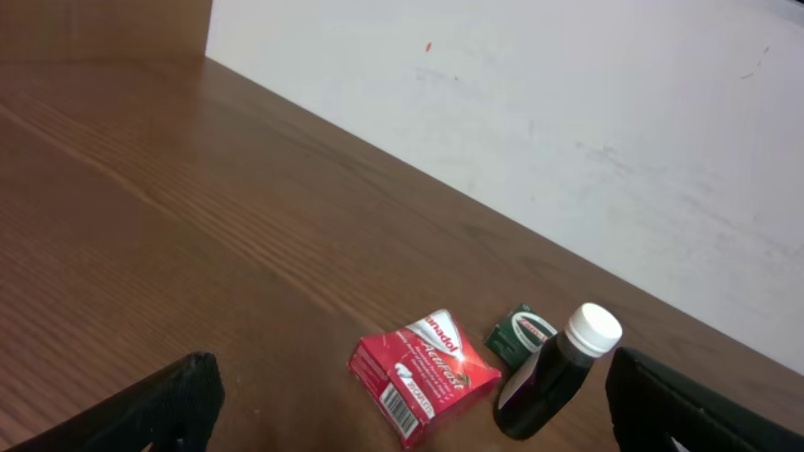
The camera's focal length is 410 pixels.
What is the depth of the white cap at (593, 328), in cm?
28.2
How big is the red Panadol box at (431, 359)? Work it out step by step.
True size ≈ 8.2 cm
Edges: (374, 400), (465, 337)
Size in pixels = √((465 - 374)² + (400 - 337)²) = 111 px
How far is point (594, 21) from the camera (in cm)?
48.7
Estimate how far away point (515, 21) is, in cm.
51.8
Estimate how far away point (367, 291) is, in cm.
37.1
